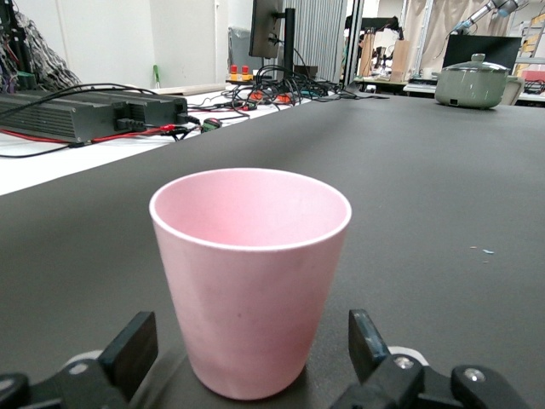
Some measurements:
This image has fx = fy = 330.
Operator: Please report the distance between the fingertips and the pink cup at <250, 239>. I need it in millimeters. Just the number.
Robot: 47
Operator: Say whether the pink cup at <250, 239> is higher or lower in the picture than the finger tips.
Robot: higher
